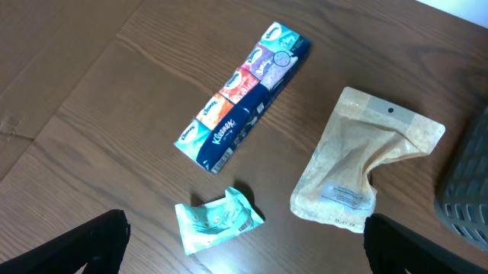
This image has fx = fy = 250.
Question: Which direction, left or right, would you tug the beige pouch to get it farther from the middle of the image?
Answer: right

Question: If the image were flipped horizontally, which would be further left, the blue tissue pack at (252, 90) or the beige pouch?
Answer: the beige pouch

